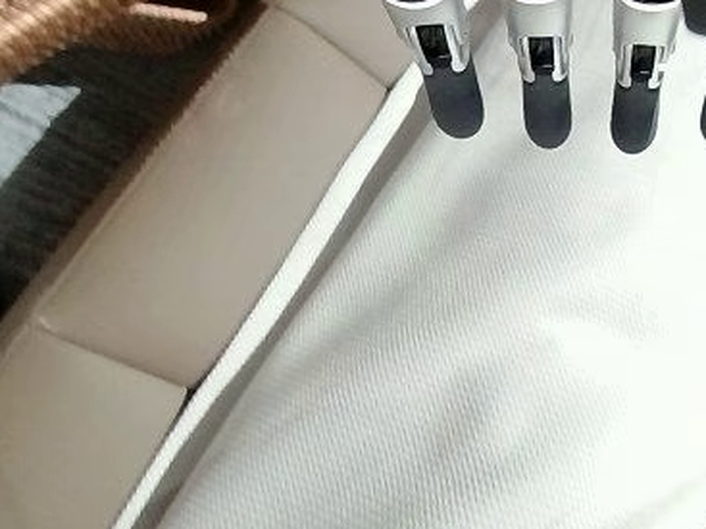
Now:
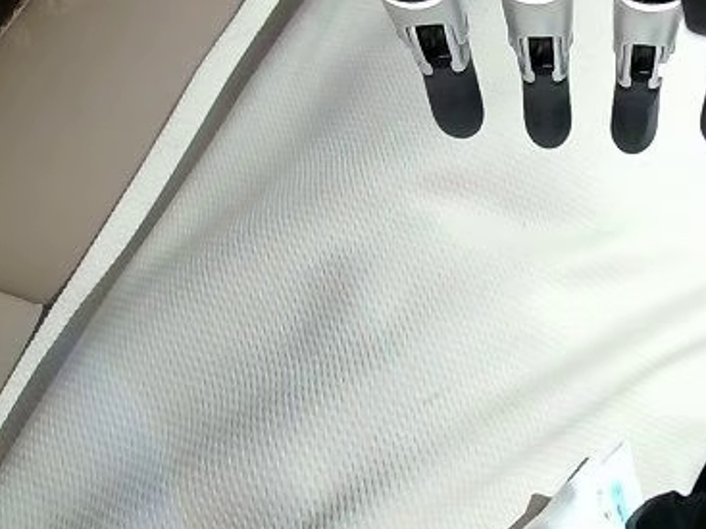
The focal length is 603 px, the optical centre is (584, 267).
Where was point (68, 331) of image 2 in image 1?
[210, 421]
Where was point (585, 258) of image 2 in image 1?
[696, 381]
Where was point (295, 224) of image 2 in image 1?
[428, 333]
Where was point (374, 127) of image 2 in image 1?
[504, 243]
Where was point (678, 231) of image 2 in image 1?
out of view
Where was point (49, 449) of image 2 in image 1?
out of view
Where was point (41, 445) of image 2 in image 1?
out of view
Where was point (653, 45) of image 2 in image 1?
on the gripper
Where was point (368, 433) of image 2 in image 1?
out of view
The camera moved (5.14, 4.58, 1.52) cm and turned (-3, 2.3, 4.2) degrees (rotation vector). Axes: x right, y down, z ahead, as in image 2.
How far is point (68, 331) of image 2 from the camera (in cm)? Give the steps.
Same point in image 1: (210, 421)
Lens distortion: small
Corrected for the turn = (210, 421) rotated by (3, -2.3, -4.2) degrees = (192, 419)
Disparity in x = 192 - 68 = 124 px
Pixels from centre = 192 - 584 = -392 px
Depth = (focal length * move right - pixels from centre * move ahead) / disparity = (603 * 5.14 - (-392) * 1.52) / 124 = (3099.42 - (-595.84)) / 124 = 3695.26 / 124 = 29.8 cm
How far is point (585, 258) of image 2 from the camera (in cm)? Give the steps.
Same point in image 1: (696, 381)
Lens distortion: small
Corrected for the turn = (696, 381) rotated by (3, -2.3, -4.2) degrees = (677, 340)
Disparity in x = 677 - 585 = 92 px
Pixels from centre = 677 - 584 = 93 px
Depth = (focal length * move right - pixels from centre * move ahead) / disparity = (603 * 5.14 - 93 * 1.52) / 92 = (3099.42 - 141.36) / 92 = 2958.06 / 92 = 32.2 cm
